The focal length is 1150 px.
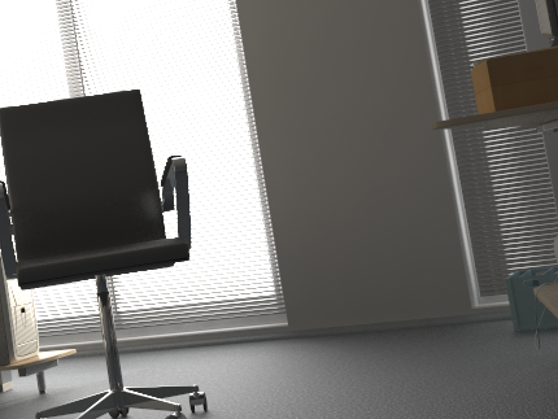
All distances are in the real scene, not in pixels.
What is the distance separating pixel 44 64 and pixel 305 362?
227 centimetres

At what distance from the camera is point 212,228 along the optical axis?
543cm

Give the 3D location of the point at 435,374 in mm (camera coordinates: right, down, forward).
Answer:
(480, 507, 3734)

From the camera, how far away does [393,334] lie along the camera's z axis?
4.79m

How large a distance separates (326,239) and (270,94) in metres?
0.68

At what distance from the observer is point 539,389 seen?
328 centimetres

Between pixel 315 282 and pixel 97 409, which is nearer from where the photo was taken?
pixel 97 409

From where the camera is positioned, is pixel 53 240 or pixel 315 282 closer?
pixel 53 240

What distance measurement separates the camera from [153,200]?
370 cm

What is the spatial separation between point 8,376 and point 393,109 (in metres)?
1.94

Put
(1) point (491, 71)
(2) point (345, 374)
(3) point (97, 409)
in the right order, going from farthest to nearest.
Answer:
1. (2) point (345, 374)
2. (3) point (97, 409)
3. (1) point (491, 71)

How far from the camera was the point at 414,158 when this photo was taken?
4.86 m

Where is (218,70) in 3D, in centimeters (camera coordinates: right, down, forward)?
(-28, -65, 536)

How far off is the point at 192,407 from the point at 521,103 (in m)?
1.57

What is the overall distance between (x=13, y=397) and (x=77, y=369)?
62 centimetres

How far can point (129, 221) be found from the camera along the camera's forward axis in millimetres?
3690

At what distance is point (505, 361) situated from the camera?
3.80 meters

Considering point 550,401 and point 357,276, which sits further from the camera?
point 357,276

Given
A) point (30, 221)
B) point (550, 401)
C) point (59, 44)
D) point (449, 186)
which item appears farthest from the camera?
point (59, 44)

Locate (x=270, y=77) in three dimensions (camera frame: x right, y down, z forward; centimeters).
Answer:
(-4, -58, 507)

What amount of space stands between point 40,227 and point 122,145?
0.38 meters

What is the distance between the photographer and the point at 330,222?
5018mm

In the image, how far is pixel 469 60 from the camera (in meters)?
4.82
